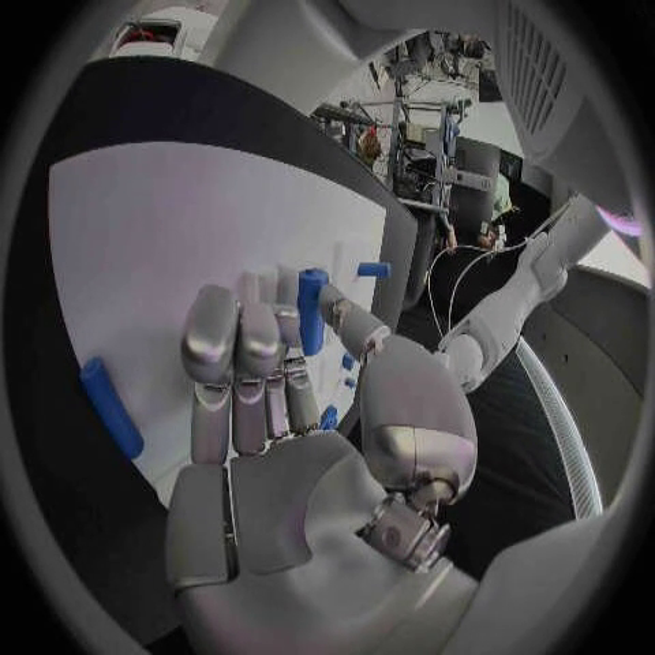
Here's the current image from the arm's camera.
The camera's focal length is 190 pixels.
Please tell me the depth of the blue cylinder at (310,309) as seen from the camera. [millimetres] ~150 mm
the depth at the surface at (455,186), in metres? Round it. ~0.91 m
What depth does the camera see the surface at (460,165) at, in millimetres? ~895 mm
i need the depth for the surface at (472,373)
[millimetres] ~260 mm
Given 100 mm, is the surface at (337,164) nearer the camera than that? No
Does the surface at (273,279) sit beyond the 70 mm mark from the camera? Yes
